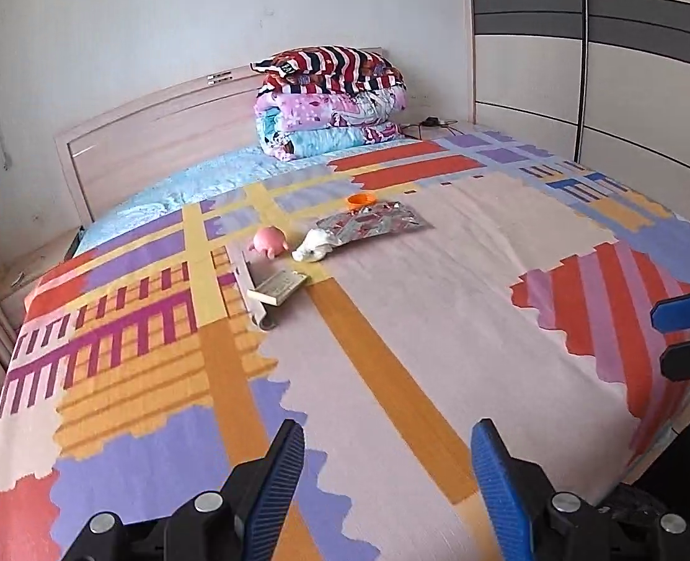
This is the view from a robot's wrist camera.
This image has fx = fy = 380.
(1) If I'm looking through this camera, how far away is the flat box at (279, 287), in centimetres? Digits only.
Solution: 28.4
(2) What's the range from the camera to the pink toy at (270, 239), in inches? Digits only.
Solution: 13.0
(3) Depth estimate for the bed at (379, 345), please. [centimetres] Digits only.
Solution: 23.5
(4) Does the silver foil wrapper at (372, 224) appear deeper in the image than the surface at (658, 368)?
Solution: yes
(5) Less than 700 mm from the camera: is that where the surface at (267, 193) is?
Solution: yes
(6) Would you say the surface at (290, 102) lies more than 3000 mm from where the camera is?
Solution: no
